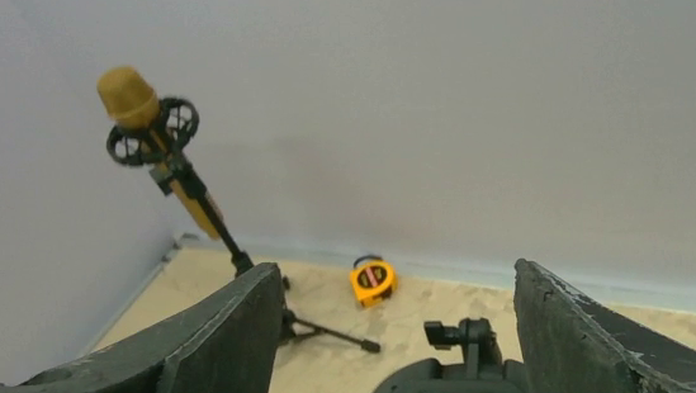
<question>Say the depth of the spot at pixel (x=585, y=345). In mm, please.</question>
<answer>Depth: 90 mm.</answer>
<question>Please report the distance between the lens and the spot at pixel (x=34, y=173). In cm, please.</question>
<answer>About 79.1 cm.</answer>
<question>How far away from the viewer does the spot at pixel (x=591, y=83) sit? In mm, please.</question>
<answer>I'd say 461 mm.</answer>
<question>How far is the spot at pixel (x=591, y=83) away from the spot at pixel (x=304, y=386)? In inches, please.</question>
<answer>Somewhere around 17.4 in.</answer>
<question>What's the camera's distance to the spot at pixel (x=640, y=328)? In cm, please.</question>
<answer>Looks like 9.2 cm.</answer>
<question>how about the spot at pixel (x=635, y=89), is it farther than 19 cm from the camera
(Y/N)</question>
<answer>Y</answer>
